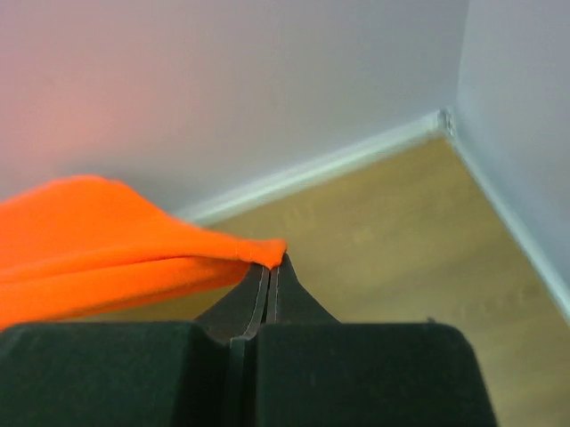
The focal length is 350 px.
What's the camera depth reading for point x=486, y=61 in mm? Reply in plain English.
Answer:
Measured from the camera, point x=486, y=61 is 474 mm away.
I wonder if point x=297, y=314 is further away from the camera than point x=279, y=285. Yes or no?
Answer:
no
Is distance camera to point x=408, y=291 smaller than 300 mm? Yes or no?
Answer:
no
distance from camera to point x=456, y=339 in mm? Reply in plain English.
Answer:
Point x=456, y=339 lies at roughly 34 mm from the camera.
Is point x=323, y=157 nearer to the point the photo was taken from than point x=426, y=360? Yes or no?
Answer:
no
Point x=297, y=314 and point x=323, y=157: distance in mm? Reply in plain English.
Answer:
In the real scene, point x=297, y=314 and point x=323, y=157 are separated by 582 mm, point to point.
